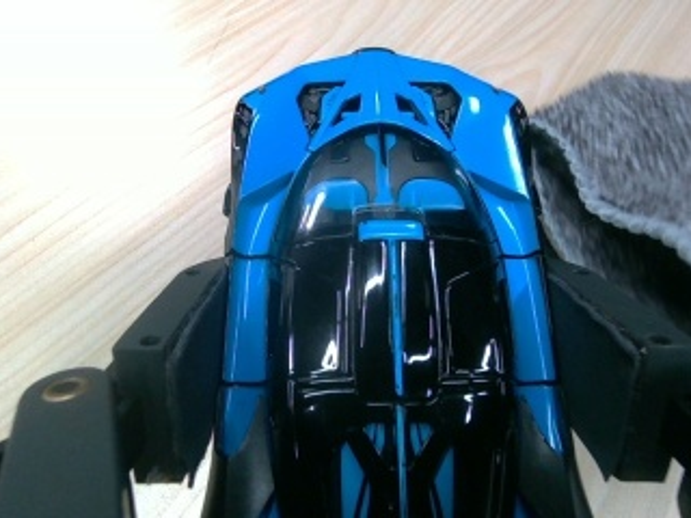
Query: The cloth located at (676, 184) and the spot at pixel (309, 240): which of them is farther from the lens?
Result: the cloth located at (676, 184)
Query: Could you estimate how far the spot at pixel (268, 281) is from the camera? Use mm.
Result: about 86 mm
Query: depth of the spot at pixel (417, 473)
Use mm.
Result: about 76 mm
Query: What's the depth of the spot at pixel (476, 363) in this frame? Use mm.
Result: about 80 mm
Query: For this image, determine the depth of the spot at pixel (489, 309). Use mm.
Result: about 83 mm
